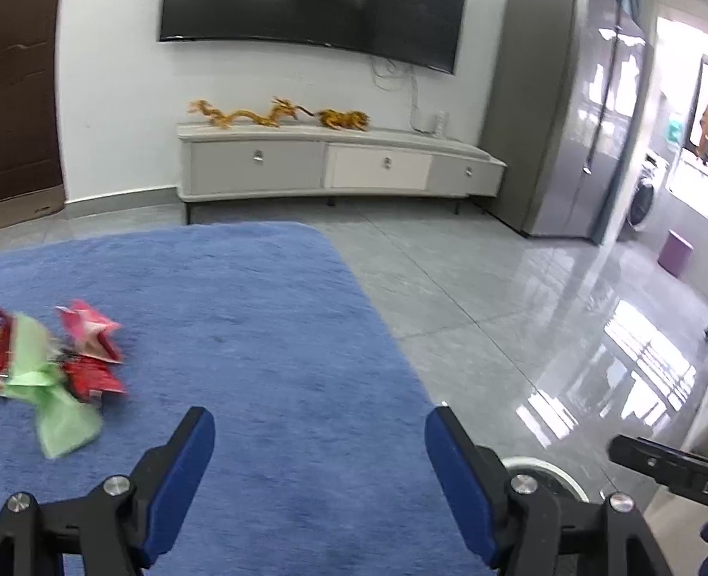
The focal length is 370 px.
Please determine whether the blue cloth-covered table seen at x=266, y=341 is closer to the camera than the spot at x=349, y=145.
Yes
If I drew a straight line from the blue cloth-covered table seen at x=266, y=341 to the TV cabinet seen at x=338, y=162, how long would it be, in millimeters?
About 1465 millimeters
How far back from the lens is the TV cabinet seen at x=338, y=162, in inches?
About 64.3 inches
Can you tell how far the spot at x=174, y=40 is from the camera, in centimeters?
About 116.9 centimeters
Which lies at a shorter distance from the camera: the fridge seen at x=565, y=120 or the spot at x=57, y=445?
The spot at x=57, y=445
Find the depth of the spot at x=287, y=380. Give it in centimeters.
About 27.7 centimeters
